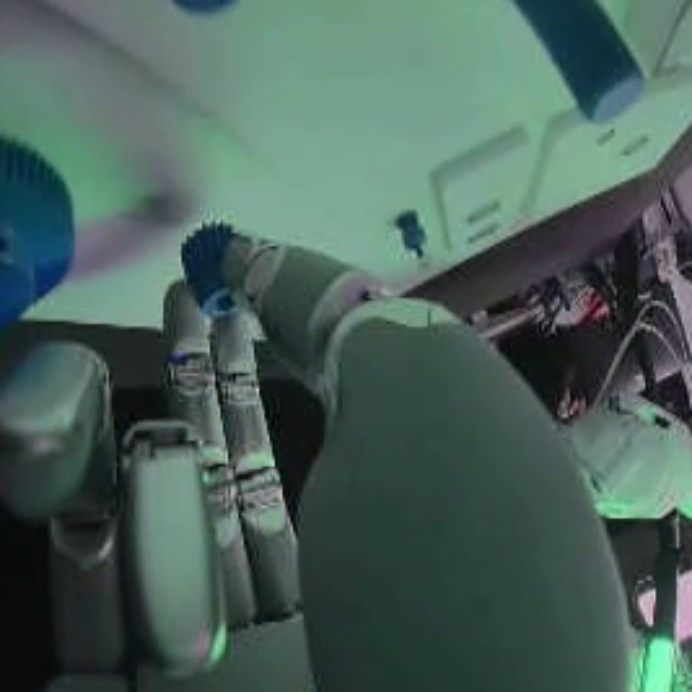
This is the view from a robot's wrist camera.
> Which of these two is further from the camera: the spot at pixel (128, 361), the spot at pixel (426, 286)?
The spot at pixel (426, 286)
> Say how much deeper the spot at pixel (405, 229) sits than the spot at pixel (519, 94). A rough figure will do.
Roughly 7 cm
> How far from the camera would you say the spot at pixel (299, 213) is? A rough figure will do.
Roughly 16 cm
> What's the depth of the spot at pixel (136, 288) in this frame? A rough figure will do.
Roughly 15 cm
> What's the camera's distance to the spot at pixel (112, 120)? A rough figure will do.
Roughly 7 cm
